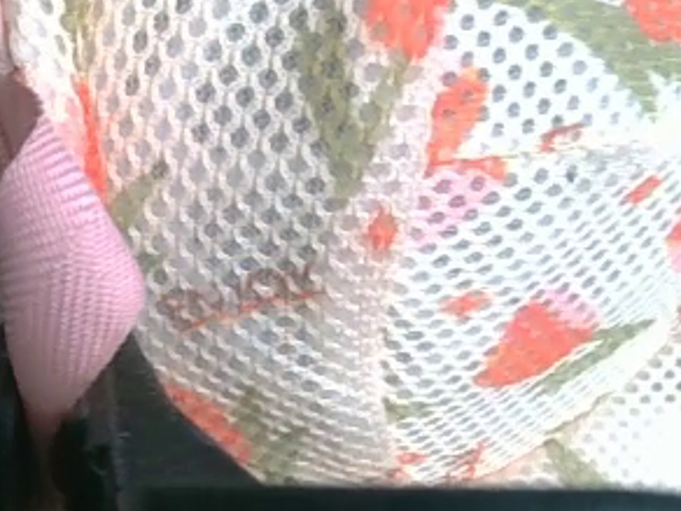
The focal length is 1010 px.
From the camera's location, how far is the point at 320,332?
0.137 metres

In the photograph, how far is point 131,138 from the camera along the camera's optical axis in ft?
0.410

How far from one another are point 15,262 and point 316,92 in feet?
0.138

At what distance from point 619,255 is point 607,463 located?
41mm

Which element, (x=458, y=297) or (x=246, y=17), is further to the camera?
(x=458, y=297)

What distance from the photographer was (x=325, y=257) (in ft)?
0.435

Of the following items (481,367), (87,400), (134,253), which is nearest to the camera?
(87,400)

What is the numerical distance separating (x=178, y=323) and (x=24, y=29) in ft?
0.142

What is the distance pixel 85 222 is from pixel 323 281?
3.4cm

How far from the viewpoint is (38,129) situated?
0.113 meters

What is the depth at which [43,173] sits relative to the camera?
0.111m

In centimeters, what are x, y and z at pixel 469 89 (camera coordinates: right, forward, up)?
(1.5, 13.1, 2.0)

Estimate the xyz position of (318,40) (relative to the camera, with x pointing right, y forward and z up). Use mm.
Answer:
(-3, 124, 26)

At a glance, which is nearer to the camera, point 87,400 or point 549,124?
point 87,400

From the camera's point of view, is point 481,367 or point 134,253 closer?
point 134,253

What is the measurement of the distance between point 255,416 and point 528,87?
0.056m

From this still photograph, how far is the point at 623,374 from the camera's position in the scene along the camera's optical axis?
17.2cm

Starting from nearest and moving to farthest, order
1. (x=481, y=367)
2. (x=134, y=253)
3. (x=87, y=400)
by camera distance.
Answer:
(x=87, y=400) → (x=134, y=253) → (x=481, y=367)

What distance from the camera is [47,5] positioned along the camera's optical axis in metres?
0.117

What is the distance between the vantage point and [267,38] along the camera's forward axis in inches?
4.89

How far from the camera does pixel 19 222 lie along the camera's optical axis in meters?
0.111

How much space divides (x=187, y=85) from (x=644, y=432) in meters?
0.101

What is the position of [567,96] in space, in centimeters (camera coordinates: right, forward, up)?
(2.8, 13.8, 2.0)
